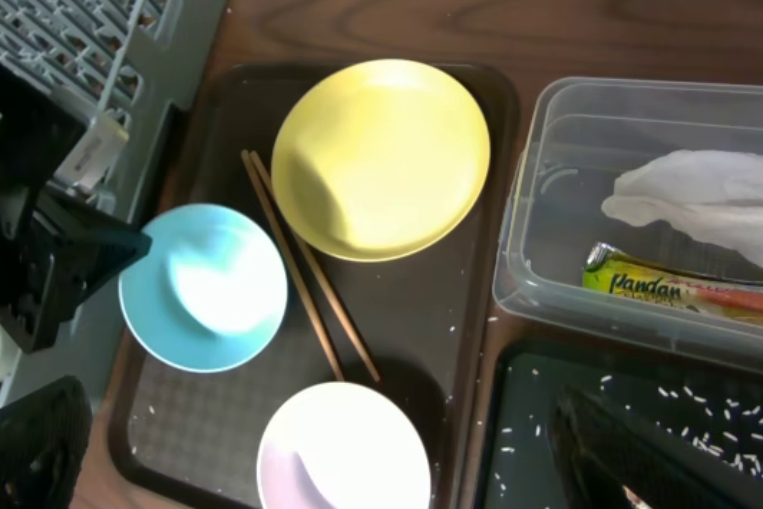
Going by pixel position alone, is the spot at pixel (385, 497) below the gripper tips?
yes

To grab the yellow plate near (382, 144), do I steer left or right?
right

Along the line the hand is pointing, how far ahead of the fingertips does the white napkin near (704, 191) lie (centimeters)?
21.9 centimeters

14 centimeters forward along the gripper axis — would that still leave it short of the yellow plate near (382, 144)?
yes

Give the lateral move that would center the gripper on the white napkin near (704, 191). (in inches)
right 10.0 inches

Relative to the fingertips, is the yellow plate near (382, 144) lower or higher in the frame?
higher

